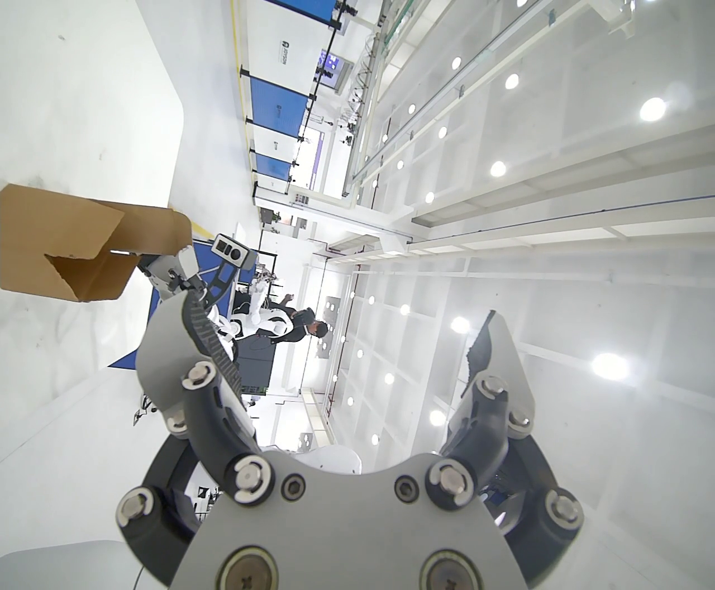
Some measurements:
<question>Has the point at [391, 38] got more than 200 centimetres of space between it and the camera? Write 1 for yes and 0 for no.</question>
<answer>1</answer>
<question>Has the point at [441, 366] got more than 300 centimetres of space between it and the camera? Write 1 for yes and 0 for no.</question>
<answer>1</answer>
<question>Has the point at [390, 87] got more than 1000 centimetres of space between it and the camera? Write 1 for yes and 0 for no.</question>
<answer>0</answer>
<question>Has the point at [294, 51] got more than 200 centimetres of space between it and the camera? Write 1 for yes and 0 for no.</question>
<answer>1</answer>
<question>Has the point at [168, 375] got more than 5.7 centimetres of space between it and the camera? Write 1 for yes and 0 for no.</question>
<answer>1</answer>
